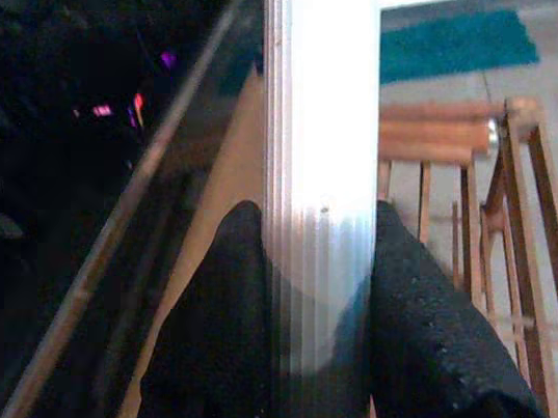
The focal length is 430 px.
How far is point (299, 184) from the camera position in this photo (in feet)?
0.239

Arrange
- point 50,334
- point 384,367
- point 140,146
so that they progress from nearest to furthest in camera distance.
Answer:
1. point 384,367
2. point 50,334
3. point 140,146

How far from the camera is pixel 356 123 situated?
73 mm

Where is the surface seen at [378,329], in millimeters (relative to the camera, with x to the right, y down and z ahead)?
(16, 20, 71)

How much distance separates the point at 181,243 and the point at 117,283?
6.1 cm

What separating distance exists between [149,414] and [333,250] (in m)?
0.036

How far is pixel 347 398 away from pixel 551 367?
358mm

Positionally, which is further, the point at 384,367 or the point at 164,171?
the point at 164,171

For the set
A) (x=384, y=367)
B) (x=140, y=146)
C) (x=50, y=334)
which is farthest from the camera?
(x=140, y=146)

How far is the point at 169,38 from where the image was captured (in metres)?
0.336

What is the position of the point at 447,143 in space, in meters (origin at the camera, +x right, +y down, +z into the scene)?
(0.193, -0.076, 0.489)

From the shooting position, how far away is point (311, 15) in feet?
0.237

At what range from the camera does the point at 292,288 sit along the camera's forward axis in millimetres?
73

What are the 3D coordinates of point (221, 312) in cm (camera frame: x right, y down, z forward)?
(-0.9, 1.6, 6.5)

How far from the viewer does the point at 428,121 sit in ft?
1.701

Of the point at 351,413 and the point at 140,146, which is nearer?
the point at 351,413

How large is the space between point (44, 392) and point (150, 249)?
84mm

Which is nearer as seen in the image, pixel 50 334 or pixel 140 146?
pixel 50 334

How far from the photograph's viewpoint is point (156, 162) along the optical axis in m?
0.230

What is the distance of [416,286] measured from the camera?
6.7cm

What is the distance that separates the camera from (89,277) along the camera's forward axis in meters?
0.185

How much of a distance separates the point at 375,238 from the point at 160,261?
0.181 metres

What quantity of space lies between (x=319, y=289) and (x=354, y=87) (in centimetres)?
3.5
